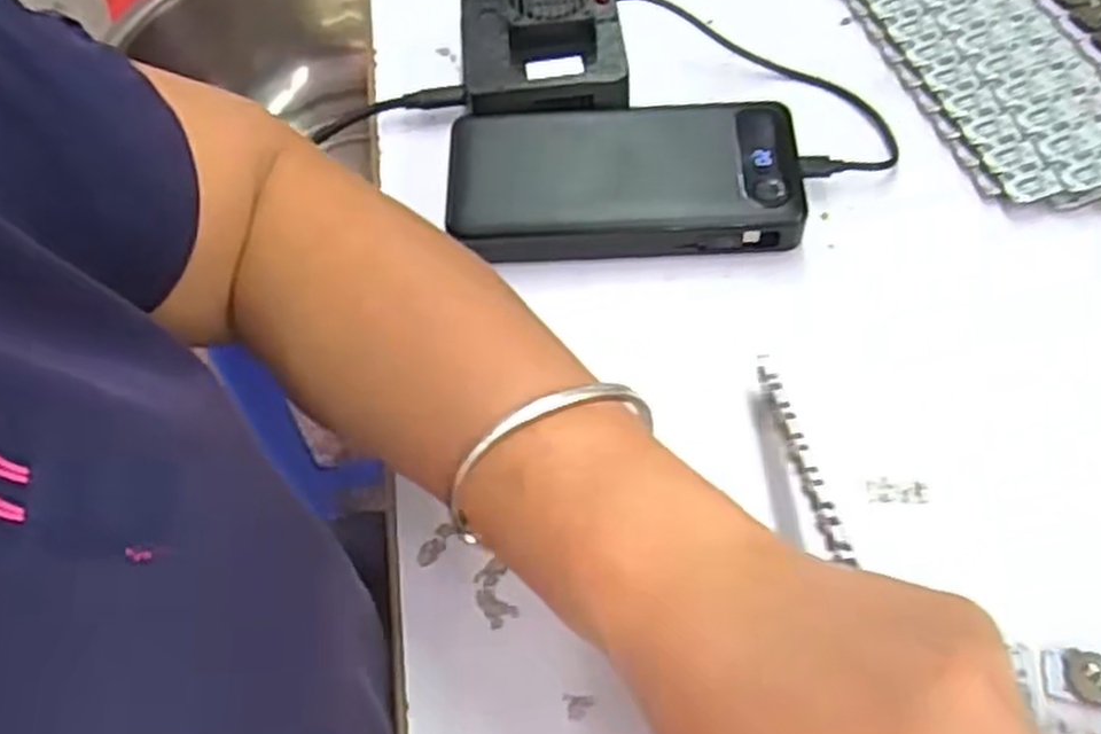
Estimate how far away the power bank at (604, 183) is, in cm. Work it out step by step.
Endpoints: (445, 194), (804, 178)
Physical size ≈ 16.3 cm
Size in pixels = sqrt((804 - 445)^2 + (194 - 178)^2) = 359 px
Focal length ≈ 910 px
Distance from the camera = focal length * physical size / size in pixels = 910 * 16.3 / 359 = 41.3 cm
